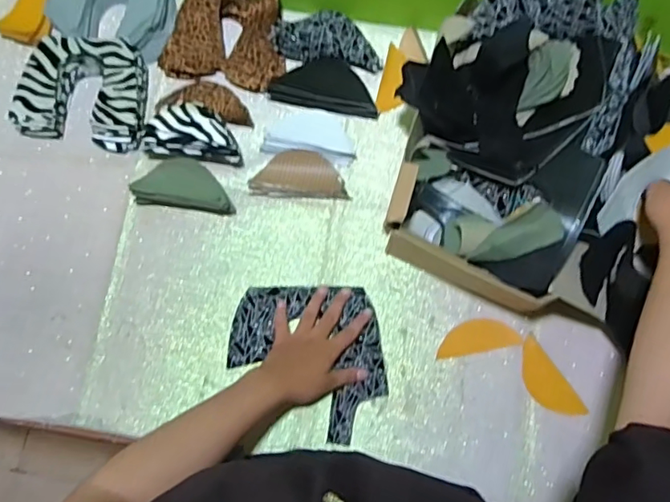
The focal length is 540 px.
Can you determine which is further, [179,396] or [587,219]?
[179,396]

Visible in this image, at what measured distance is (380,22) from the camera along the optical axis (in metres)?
0.77

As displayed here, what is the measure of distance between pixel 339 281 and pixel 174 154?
26.1 centimetres

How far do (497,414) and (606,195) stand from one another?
0.27 m

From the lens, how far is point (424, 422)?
0.62 m

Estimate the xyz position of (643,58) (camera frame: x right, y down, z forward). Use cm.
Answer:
(33.3, -20.8, 58.5)

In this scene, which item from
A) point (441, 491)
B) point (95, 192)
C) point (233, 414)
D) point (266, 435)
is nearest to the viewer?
point (441, 491)

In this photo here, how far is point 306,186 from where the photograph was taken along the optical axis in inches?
27.03

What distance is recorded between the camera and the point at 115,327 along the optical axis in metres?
0.65

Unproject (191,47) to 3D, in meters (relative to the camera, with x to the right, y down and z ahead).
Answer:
(-0.192, -0.272, 0.724)

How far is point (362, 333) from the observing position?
0.64 metres

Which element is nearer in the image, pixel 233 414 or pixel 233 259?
pixel 233 414

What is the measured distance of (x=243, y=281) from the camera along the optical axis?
663 millimetres

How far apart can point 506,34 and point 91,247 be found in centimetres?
55.3

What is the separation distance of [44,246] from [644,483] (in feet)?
2.19

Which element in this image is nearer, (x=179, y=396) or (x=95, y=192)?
(x=179, y=396)

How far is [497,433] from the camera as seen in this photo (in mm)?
617

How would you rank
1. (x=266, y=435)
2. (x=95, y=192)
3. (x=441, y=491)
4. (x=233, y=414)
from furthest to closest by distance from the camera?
(x=95, y=192) > (x=266, y=435) > (x=233, y=414) > (x=441, y=491)

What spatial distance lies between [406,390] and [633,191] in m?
0.33

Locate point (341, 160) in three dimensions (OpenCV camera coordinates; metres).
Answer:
(0.008, -0.118, 0.709)

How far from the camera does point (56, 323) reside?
0.65 m

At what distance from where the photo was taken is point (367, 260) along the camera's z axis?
67.7 cm

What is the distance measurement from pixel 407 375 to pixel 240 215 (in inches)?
11.26
